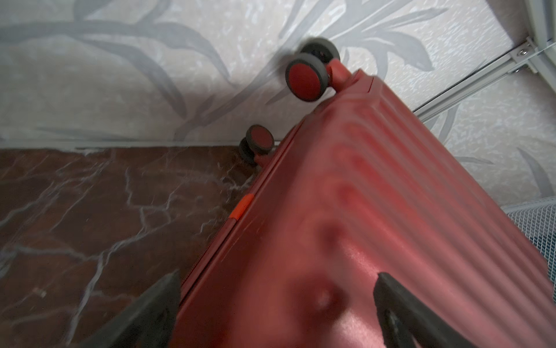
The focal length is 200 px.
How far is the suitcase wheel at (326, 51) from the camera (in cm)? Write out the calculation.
Actual size ≈ 4.6 cm
Edge pixels: (307, 42), (339, 58)
Size in the image = sqrt((339 - 307)^2 + (58 - 42)^2) = 36 px
Distance = focal length * actual size / size in the image = 200 * 4.6 / 36 = 25.6 cm
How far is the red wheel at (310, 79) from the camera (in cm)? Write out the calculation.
Actual size ≈ 5.4 cm
Edge pixels: (290, 62), (324, 91)
Size in the image = sqrt((324 - 290)^2 + (91 - 62)^2) = 45 px
Distance = focal length * actual size / size in the image = 200 * 5.4 / 45 = 24.0 cm
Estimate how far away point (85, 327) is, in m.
0.207
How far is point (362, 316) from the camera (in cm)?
10.4
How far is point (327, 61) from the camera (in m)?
0.252
